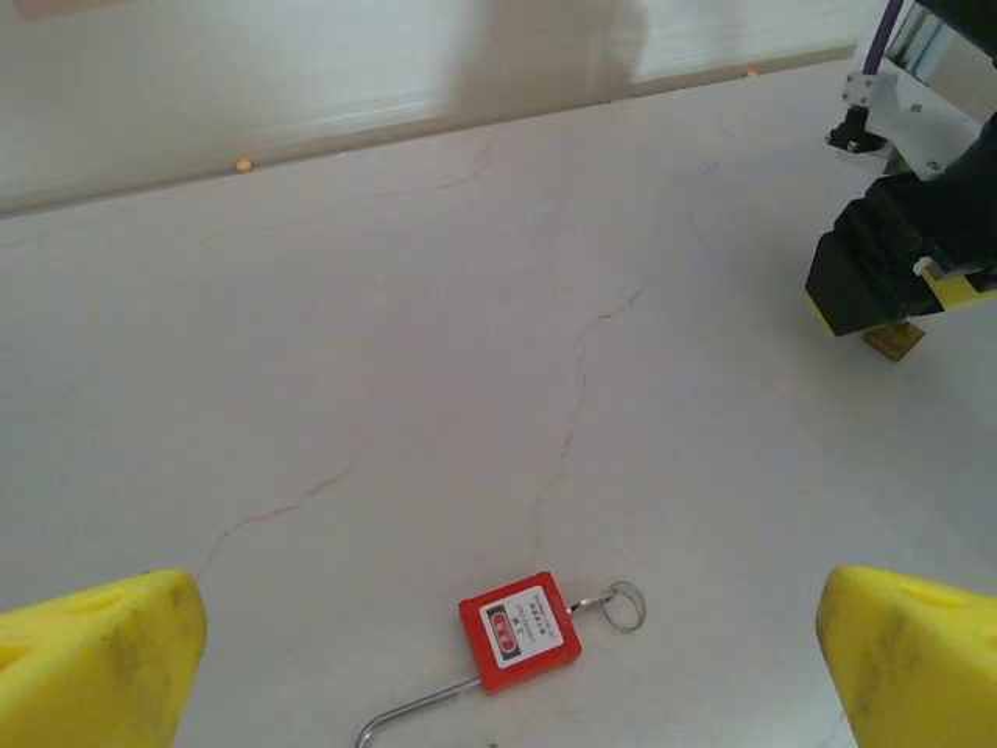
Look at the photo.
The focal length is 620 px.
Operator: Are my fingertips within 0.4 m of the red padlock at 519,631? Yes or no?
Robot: Yes.
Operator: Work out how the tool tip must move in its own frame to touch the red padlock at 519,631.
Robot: 0.006 m to the right, 0.145 m down, 0.122 m forward.
